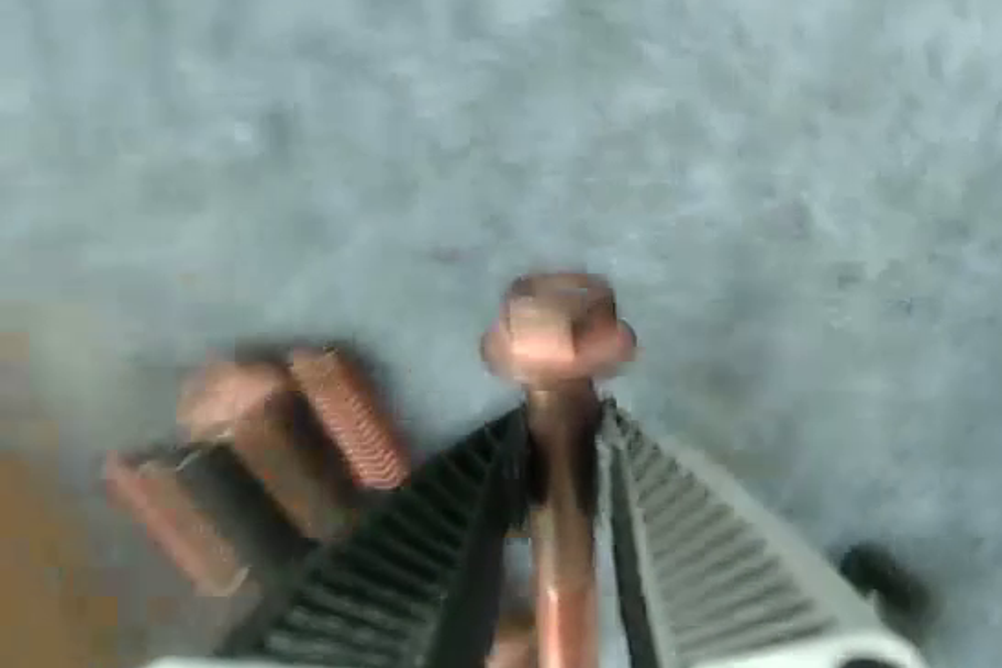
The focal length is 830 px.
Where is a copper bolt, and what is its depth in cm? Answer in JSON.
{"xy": [333, 380], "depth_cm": 14.5}
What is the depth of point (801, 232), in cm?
13.6
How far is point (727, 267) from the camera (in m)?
0.139
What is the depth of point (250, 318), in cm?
15.1
